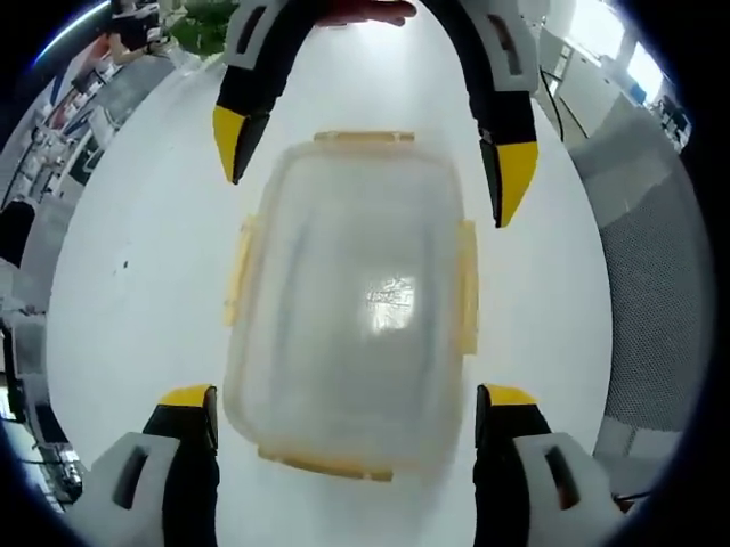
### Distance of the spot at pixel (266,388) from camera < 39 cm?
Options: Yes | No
Yes

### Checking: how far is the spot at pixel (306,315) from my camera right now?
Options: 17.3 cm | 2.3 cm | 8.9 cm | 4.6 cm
17.3 cm

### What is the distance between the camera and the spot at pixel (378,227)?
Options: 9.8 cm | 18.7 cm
18.7 cm

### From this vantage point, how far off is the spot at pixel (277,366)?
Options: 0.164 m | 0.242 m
0.164 m

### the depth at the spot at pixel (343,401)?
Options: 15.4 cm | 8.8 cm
15.4 cm

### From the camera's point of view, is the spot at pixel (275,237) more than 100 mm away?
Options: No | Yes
Yes

